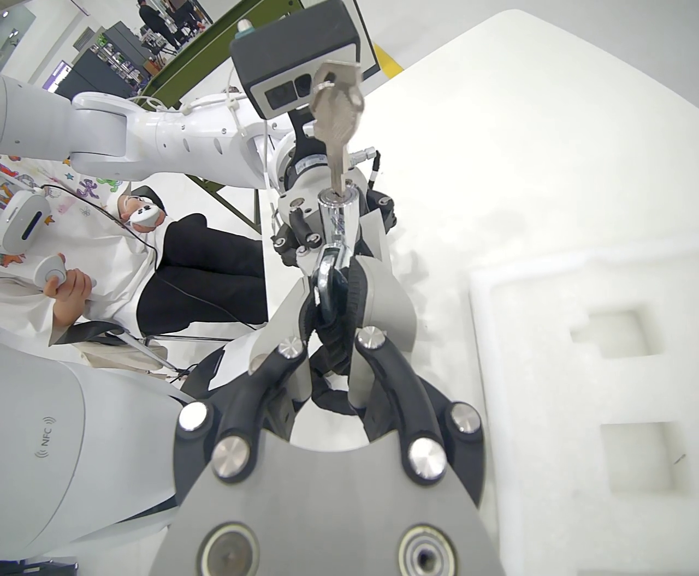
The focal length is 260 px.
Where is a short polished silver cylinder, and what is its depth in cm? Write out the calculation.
Position in the image: (338, 213)
Endpoints: (323, 226), (359, 226)
Span in pixels = 359 - 323 = 36 px
Physical span ≈ 1.7 cm
Depth = focal length * physical span / span in pixels = 260 * 1.7 / 36 = 12.3 cm
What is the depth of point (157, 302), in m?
0.726
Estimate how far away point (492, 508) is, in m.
0.203
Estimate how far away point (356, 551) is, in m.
0.045
